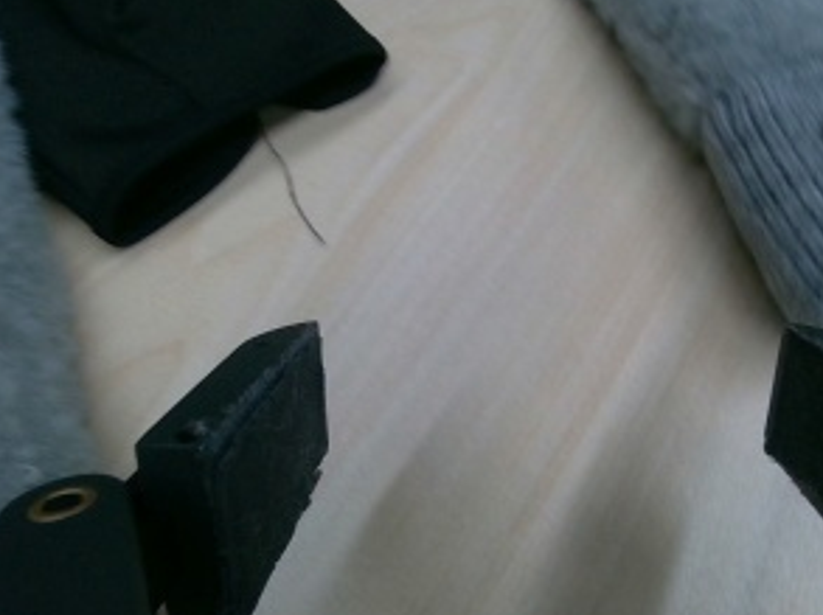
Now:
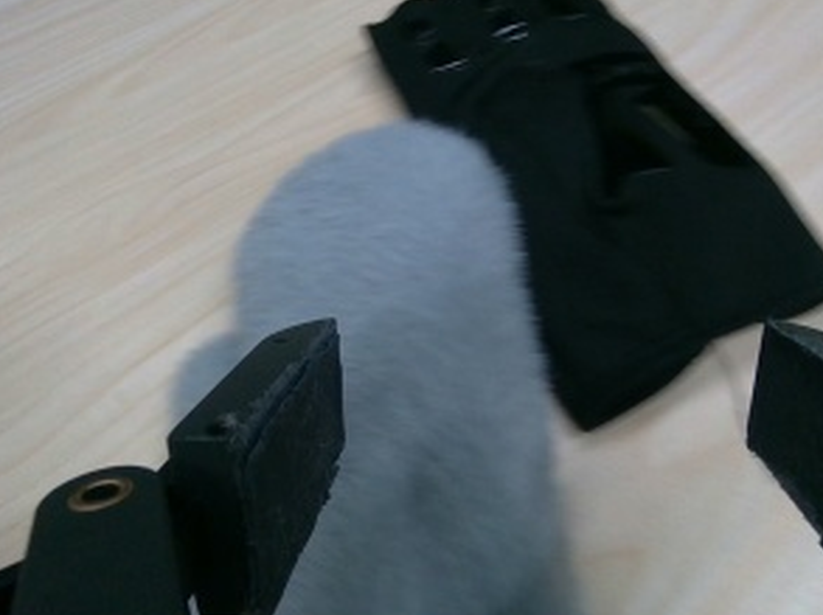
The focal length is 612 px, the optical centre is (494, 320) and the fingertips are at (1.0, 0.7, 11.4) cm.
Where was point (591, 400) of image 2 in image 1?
[99, 208]
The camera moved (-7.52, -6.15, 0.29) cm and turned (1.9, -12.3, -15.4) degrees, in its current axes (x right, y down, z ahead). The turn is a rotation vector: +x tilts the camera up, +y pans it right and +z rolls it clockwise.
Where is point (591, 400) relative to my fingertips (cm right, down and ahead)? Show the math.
Match in image 1: (99, 208)
Lens distortion: small
Corrected for the turn = (99, 208) rotated by (-1.9, 12.3, 15.4) degrees = (301, 165)
Disparity in x = 301 - 591 = -290 px
Pixels from centre = 301 - 494 = -193 px
Depth = (focal length * move right - pixels from centre * move ahead) / disparity = (612 * (-7.52) - (-193) * 0.29) / (-290) = (-4602.24 - (-55.97)) / (-290) = -4546.27 / (-290) = 15.7 cm
Right of the camera = (x - centre x) * depth / focal length = (591 - 494) * 15.7 / 612 = 2.5 cm
Down from the camera = (y - centre y) * depth / focal length = (400 - 320) * 15.7 / 612 = 2.1 cm
From the fingertips = (right, down, depth) - fingertips = (2.5, 2.1, 15.7) - (1.0, 0.7, 11.4) = (1.5, 1.4, 4.3) cm
Between the fingers? no
